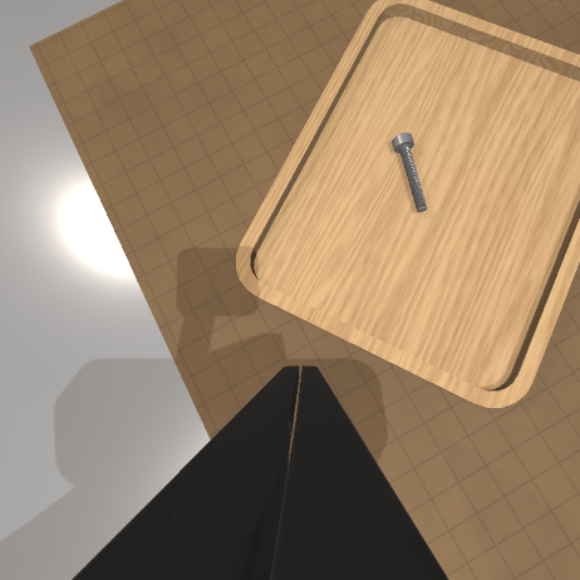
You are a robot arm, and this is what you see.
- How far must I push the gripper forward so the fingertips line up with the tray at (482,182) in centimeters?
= 11.8
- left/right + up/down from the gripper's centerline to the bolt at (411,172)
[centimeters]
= right by 5.2, up by 5.0
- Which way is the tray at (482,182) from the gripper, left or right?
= right
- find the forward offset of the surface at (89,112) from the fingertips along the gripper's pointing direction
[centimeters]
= 15.5
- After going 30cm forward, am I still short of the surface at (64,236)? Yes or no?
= no
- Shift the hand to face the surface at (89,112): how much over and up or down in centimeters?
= left by 13.8, up by 8.2
